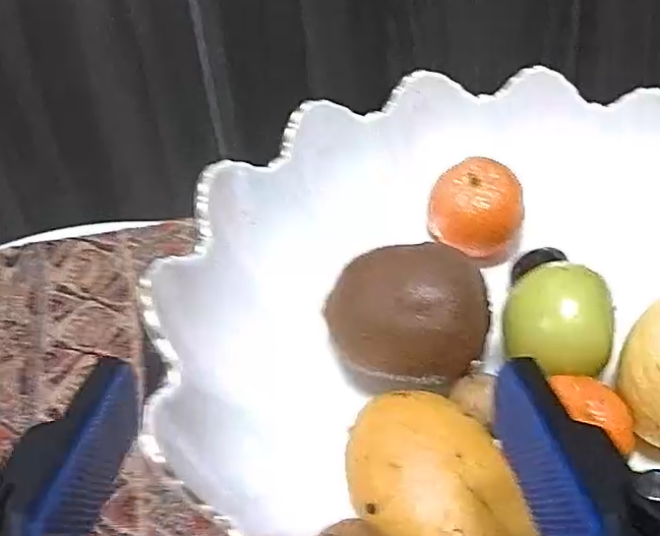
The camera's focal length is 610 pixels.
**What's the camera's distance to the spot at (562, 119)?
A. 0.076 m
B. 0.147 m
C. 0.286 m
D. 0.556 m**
C.

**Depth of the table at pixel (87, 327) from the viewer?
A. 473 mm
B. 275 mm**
B.

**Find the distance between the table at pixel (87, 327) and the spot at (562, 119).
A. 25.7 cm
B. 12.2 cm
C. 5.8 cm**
A.

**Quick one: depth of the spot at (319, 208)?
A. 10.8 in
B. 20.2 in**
A.

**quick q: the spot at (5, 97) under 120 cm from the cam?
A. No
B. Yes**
B.

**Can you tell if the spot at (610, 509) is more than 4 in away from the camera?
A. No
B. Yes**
A.

